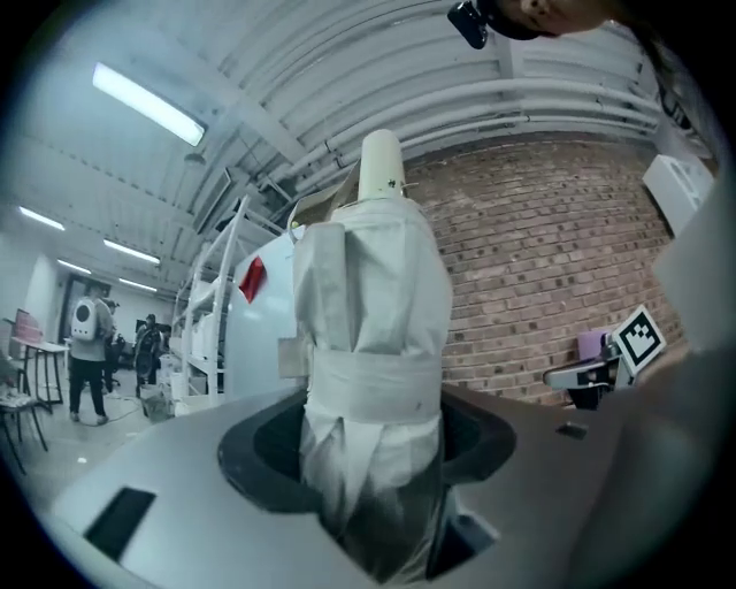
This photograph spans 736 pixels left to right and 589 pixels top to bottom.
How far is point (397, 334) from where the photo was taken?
0.238ft

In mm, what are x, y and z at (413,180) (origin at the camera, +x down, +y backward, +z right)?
(-873, -1167, 343)

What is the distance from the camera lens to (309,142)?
134.9cm

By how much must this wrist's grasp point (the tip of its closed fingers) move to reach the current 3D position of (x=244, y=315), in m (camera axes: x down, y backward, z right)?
(0.034, -0.508, -0.510)

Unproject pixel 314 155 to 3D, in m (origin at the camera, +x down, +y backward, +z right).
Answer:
(-1.109, -1.144, -0.430)

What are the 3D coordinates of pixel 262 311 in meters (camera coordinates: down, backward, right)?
(0.059, -0.557, -0.371)

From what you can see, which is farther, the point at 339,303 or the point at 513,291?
the point at 513,291

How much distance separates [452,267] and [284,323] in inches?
33.70

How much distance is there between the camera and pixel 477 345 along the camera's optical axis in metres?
0.750

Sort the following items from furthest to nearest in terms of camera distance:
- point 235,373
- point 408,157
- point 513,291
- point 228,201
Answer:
point 228,201 → point 408,157 → point 513,291 → point 235,373

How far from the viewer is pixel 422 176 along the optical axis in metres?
1.137

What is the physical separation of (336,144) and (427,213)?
0.873 m

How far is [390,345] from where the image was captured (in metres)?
0.072

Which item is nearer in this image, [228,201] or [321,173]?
[321,173]

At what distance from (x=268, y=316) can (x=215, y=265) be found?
4.845 feet

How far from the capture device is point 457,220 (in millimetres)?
943

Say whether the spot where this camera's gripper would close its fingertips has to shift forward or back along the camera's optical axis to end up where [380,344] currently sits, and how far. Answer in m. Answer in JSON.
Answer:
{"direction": "back", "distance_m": 0.037}

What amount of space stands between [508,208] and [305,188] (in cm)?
162.7

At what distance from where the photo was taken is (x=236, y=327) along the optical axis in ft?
2.084

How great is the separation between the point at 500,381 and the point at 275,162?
261.9 cm

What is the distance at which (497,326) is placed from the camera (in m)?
0.726

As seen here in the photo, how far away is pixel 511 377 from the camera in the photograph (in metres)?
0.637

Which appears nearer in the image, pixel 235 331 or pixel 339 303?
pixel 339 303

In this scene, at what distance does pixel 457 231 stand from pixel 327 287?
1071mm

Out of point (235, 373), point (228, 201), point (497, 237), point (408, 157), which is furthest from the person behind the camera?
point (228, 201)

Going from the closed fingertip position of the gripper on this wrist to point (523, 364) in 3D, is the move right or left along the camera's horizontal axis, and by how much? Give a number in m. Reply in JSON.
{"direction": "right", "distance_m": 0.721}

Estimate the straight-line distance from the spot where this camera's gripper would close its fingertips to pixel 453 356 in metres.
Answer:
0.842
